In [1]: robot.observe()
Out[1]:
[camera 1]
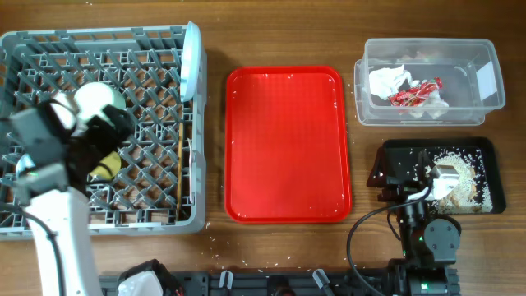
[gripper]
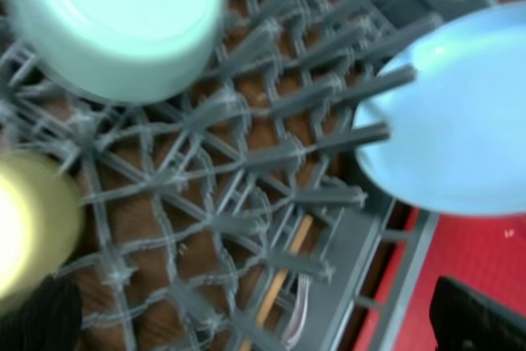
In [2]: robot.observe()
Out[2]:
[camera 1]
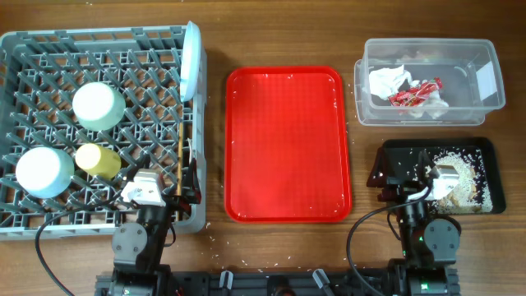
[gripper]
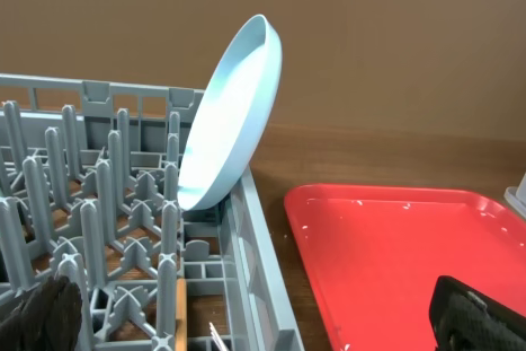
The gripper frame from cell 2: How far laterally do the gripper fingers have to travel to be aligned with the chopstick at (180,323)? 4.9 centimeters to the left
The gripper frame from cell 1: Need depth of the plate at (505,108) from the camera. 25.2 centimeters
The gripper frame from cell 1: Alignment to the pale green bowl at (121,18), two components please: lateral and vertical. 6.4 centimeters to the left, then 5.9 centimeters up
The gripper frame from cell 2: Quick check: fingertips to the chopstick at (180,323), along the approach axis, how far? 9.9 centimeters
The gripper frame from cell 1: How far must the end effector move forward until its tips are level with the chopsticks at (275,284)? 13.3 centimeters
